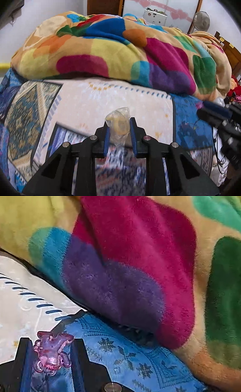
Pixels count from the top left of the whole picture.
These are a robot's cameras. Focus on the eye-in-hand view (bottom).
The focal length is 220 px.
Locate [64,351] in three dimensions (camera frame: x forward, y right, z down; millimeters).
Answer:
(123, -31, 33)

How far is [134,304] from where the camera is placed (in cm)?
20.5

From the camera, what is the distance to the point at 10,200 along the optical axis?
0.754 ft

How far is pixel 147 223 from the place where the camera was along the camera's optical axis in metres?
0.22

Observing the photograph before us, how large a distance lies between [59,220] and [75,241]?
0.109 ft

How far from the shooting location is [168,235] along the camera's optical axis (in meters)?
0.22

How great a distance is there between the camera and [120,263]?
0.21 m

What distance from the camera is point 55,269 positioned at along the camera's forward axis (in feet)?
0.75

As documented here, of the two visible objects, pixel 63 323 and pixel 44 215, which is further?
pixel 44 215

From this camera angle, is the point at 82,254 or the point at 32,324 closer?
the point at 32,324

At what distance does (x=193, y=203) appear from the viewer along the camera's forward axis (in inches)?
8.91

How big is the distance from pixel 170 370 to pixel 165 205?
160 mm

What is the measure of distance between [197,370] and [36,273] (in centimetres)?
21.0

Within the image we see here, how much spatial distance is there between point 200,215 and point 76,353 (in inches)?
7.73

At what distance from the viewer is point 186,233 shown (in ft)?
0.72

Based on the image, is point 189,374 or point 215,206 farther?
point 215,206

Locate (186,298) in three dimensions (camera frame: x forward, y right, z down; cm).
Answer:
(20.9, 6.4, 0.4)

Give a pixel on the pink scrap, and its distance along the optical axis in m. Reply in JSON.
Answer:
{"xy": [51, 350], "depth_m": 0.120}
